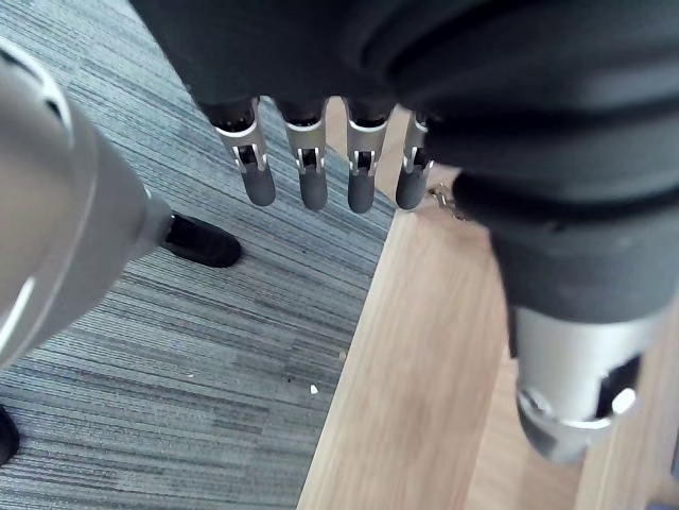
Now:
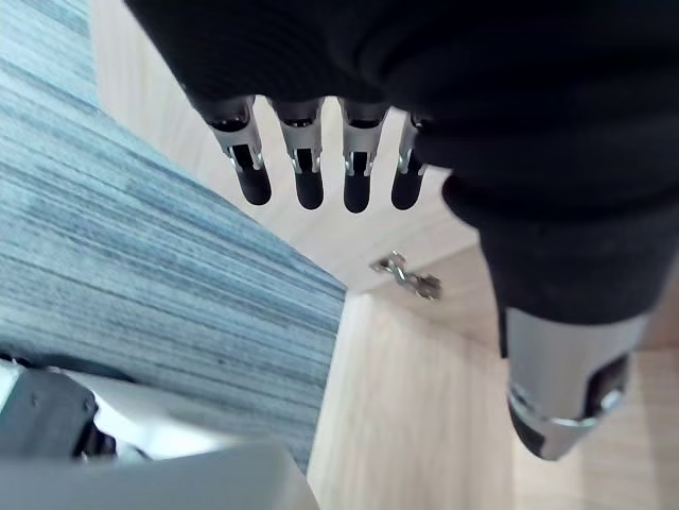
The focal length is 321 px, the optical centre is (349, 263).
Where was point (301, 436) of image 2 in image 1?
[356, 308]
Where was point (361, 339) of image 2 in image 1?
[404, 247]
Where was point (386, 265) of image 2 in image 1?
[433, 192]
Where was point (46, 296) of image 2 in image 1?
[197, 198]
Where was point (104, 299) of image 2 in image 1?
[231, 202]
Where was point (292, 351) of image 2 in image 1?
[352, 251]
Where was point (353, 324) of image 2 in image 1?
[399, 236]
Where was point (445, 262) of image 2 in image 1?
hidden
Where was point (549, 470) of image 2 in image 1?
hidden
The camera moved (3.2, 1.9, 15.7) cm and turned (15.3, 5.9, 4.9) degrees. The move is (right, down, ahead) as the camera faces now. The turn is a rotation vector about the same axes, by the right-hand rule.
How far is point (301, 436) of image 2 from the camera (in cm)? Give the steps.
In image 1: (356, 308)
Lens distortion: small
With the camera's turn undone = (356, 308) rotated by (-15.3, -5.9, -4.9) degrees = (330, 402)
Shift in y = 402 - 436 = -34 px
Pixels from centre = 402 - 263 = 139 px
Depth = (focal length * move down - pixels from centre * move ahead) / shift = (321 * 1.9 - 139 * 15.7) / (-34) = (609.9 - 2182.3) / (-34) = -1572.4 / (-34) = 46.2 cm
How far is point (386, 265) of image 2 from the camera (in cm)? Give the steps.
In image 1: (433, 192)
Lens distortion: small
With the camera's turn undone = (433, 192) rotated by (-15.3, -5.9, -4.9) degrees = (394, 274)
Shift in y = 274 - 265 = 9 px, too small to triangulate
Depth by eye ≈ 43.3 cm
